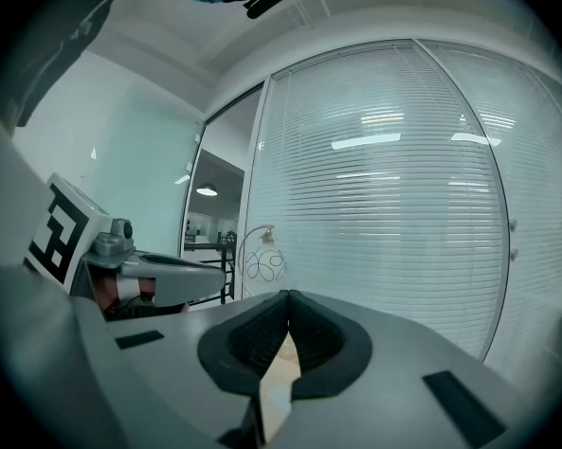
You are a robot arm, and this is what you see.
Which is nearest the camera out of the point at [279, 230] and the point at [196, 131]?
point at [279, 230]
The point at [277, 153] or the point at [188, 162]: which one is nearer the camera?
point at [277, 153]
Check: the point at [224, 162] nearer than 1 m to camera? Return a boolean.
False
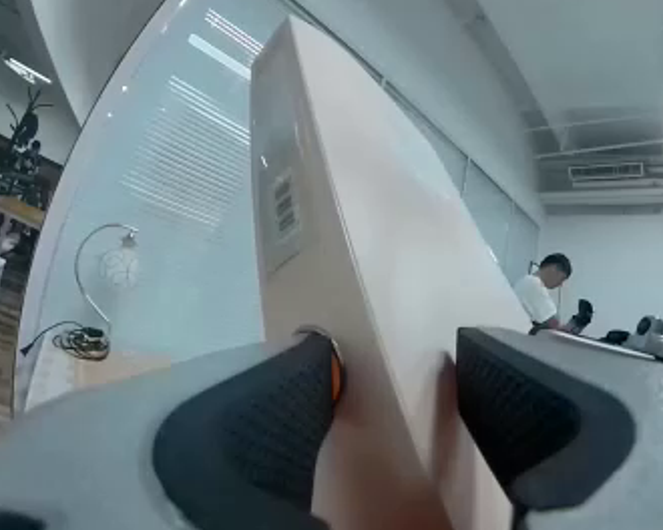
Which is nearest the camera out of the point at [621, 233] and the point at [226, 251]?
point at [226, 251]
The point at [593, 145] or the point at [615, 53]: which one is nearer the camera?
point at [615, 53]
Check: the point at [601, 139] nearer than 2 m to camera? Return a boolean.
False
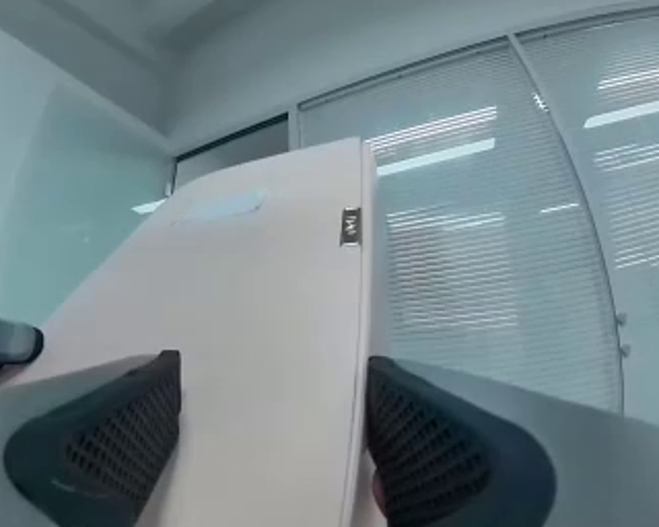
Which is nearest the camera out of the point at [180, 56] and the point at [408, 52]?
point at [408, 52]
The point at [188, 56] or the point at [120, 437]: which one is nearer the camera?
point at [120, 437]
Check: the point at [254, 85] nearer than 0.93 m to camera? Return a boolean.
False
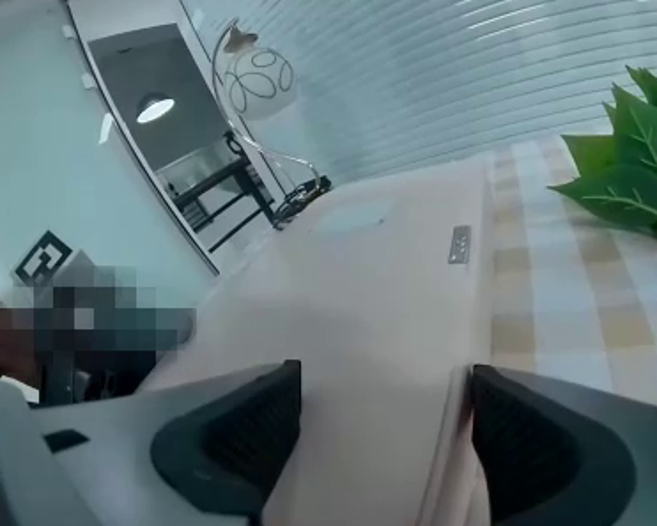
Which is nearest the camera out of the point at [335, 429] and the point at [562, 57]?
point at [335, 429]
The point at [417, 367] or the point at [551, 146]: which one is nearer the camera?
point at [417, 367]
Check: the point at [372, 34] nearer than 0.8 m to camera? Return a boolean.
True
